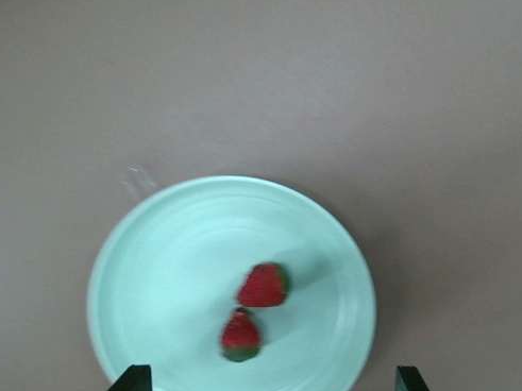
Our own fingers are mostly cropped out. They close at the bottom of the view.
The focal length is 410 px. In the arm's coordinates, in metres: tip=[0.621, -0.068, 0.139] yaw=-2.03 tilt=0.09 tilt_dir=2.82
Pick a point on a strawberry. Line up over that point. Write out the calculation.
Strawberry: pixel (266, 288)
Going straight down, the gripper lands at: (284, 278)
Error right in the image ≈ -0.013 m
Error up in the image ≈ -0.004 m
Image right, in the arm's axes = (cos(yaw), sin(yaw)) = (cos(-2.03), sin(-2.03)) = (-0.443, -0.896)
Image up, in the arm's axes = (-sin(yaw), cos(yaw)) = (0.896, -0.443)
Move = error right × image right + error up × image up = -0.013 × (-0.443, -0.896) + (-0.004) × (0.896, -0.443) = (0.002, 0.013) m
Target = tip + move = (0.621, -0.068) + (0.002, 0.013) = (0.623, -0.055) m
Distance to move = √(0.002² + 0.013²) = 0.013 m
Lined up to begin with (within 0.02 m)? 0.013 < 0.02, so yes
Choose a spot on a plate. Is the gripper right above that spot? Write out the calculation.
Plate: pixel (171, 268)
Going straight down, the gripper lands at: (284, 278)
Error right in the image ≈ -0.083 m
Error up in the image ≈ 0.004 m
Image right, in the arm's axes = (cos(yaw), sin(yaw)) = (cos(-2.03), sin(-2.03)) = (-0.443, -0.896)
Image up, in the arm's axes = (-sin(yaw), cos(yaw)) = (0.896, -0.443)
Move = error right × image right + error up × image up = -0.083 × (-0.443, -0.896) + 0.004 × (0.896, -0.443) = (0.040, 0.073) m
Target = tip + move = (0.621, -0.068) + (0.040, 0.073) = (0.661, 0.005) m
Distance to move = √(0.040² + 0.073²) = 0.083 m
Lined up (within 0.02 m)? 0.083 ≥ 0.02, so no
